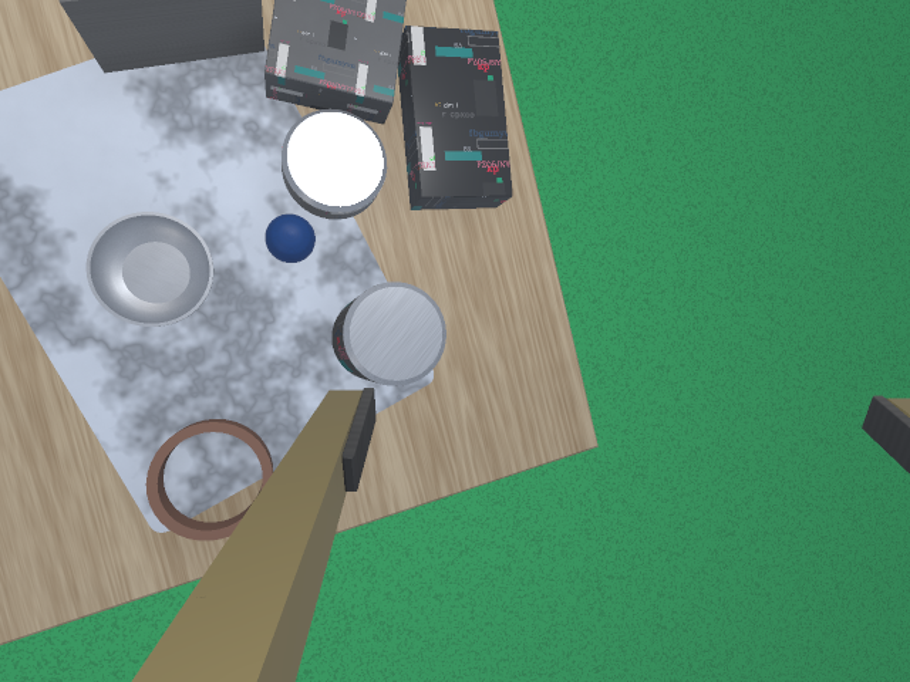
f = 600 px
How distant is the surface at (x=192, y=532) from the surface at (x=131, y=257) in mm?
~219 mm
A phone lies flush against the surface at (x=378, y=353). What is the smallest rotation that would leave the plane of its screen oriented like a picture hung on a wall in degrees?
~90 degrees
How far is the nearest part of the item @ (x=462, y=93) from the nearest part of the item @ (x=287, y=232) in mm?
~90 mm
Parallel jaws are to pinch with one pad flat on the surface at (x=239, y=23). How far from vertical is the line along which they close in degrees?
~90 degrees
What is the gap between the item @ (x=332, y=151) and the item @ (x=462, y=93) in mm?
~23 mm
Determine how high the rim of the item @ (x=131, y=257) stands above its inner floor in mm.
~19 mm
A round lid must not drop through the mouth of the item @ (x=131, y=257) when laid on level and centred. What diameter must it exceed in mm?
~83 mm
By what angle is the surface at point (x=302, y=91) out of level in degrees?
~90 degrees
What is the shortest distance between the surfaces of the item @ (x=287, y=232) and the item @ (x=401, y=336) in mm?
~51 mm
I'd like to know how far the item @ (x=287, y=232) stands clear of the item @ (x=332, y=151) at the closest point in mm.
~11 mm
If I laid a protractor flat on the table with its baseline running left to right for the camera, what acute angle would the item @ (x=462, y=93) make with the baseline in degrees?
~85 degrees
